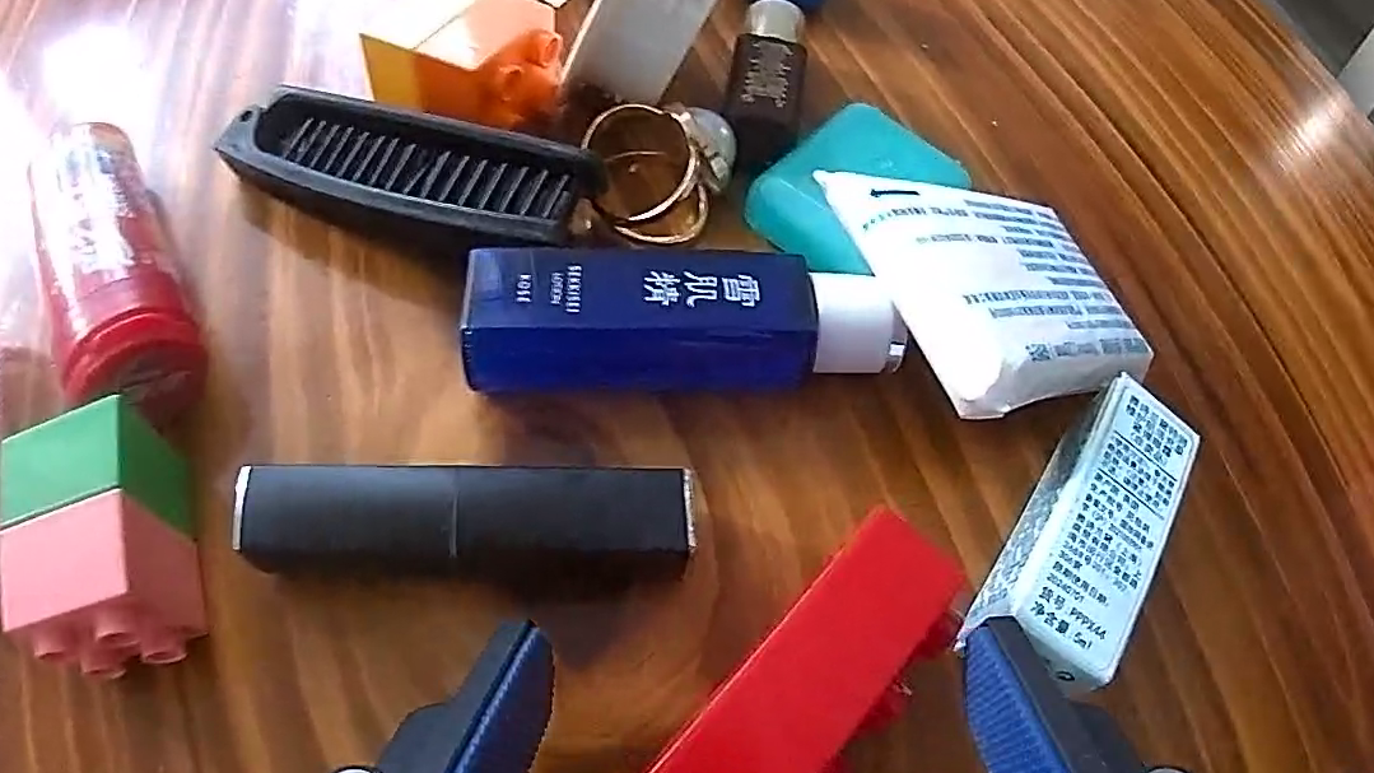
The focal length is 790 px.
Please say whether the black tube is too wide for gripper fingers that open to 3.3 centimetres. Write 1 for yes and 0 for no.
0
From the viewpoint of the camera, is the orange brick at <459, 59> to the right or left of the long red brick at <796, 713>?
left
Horizontally in the photo, is the path from the blue bottle to the black comb to the right or to the left?
left
